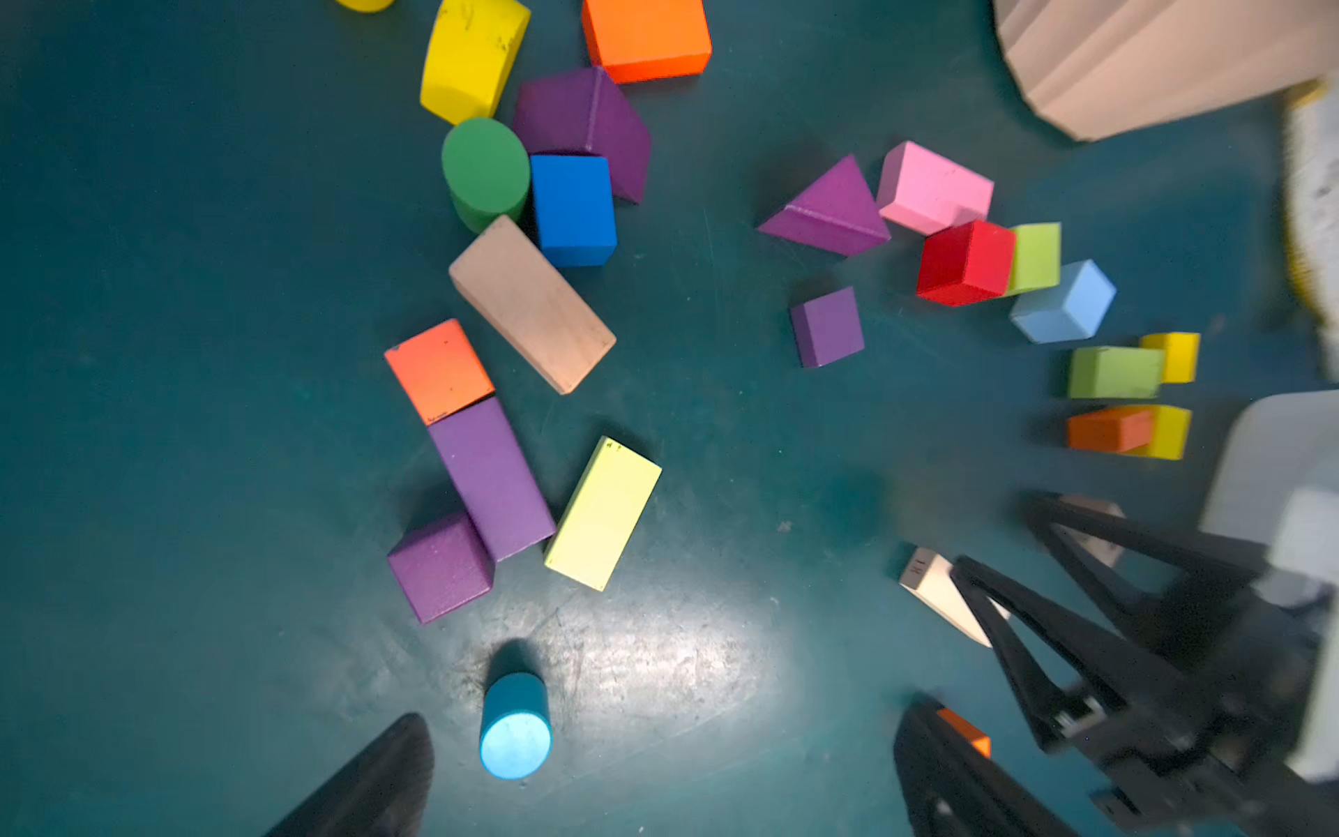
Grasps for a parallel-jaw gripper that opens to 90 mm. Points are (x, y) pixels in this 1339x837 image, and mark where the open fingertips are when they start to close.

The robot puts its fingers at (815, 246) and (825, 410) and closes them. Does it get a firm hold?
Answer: No

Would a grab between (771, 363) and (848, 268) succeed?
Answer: No

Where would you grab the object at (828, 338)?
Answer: [[810, 276], [829, 379]]

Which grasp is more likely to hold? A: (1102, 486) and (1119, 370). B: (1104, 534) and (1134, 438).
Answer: A

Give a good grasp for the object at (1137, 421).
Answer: [[1104, 469], [1119, 387]]

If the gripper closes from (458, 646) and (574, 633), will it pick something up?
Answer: No

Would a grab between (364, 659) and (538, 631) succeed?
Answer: No

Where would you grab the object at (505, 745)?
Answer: [[459, 718], [573, 702]]

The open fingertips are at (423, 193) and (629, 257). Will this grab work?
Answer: Yes

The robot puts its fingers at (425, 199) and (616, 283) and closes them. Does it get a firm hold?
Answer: Yes

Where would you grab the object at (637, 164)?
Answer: [[417, 188], [631, 268]]

